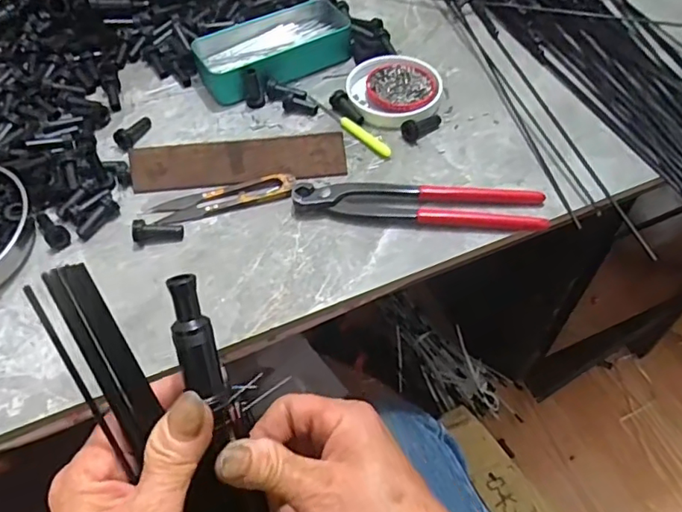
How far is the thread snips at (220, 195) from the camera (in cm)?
45.5
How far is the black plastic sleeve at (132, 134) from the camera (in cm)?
51.0
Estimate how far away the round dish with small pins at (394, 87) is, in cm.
52.9
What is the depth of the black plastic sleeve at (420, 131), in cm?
49.9
